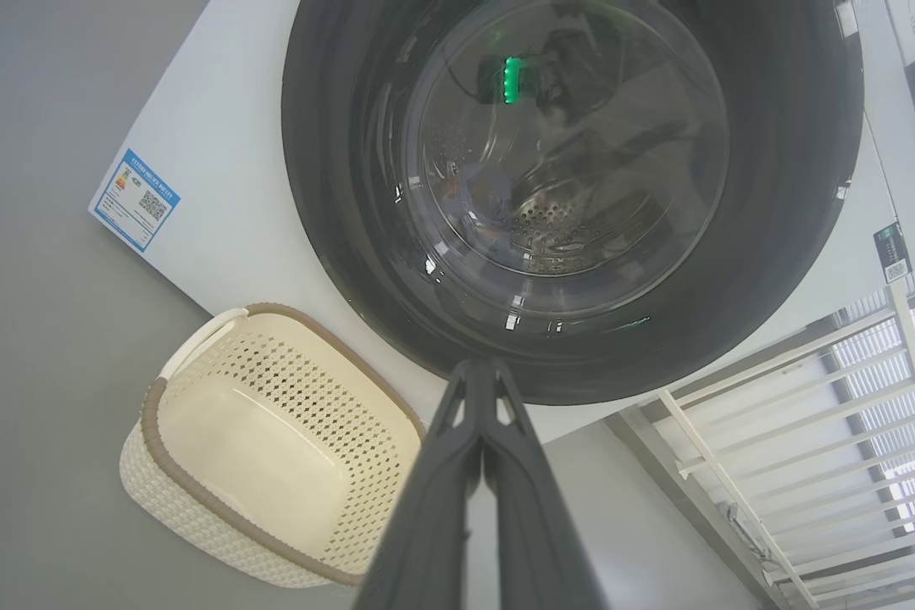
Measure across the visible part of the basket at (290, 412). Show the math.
Actual span ≈ 23.7 cm
Edges: (218, 557), (330, 334)
Span in the image = sqrt((330 - 218)^2 + (557 - 334)^2) = 250 px
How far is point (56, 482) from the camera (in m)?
0.322
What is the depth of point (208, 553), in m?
0.351
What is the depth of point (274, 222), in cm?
42.6
